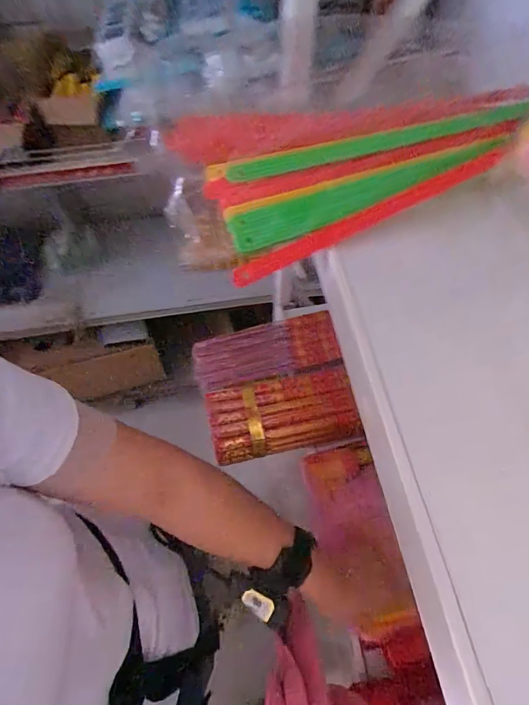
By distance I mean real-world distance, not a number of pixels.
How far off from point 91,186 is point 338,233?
60.4 cm

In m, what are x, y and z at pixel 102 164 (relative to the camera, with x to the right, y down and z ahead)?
(-0.298, -0.344, 0.741)

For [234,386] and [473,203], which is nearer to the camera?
[473,203]

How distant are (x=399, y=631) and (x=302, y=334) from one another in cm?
42.7

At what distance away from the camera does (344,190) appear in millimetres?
368

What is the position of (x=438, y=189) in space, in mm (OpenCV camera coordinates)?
(158, -149, 368)

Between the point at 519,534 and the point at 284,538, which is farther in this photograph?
the point at 284,538

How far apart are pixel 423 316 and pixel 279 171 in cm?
20.2

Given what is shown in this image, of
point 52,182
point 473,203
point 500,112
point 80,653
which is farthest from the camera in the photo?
point 52,182

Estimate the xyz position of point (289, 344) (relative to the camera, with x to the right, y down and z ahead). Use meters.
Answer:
(0.041, -0.013, 0.675)

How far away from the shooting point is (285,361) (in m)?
0.665

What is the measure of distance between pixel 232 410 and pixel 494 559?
0.378 meters

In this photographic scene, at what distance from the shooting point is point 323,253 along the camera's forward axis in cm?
37.1

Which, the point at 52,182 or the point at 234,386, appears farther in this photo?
the point at 52,182

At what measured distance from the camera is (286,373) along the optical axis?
656mm

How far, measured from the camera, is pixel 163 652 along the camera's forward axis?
389mm

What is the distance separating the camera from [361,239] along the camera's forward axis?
0.372 m

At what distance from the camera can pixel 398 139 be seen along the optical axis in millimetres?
391

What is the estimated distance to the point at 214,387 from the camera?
2.126 feet

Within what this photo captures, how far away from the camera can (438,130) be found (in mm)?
392

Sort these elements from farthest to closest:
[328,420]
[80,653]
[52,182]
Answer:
1. [52,182]
2. [328,420]
3. [80,653]

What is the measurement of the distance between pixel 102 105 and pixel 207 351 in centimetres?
51.2

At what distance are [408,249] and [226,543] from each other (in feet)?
1.088
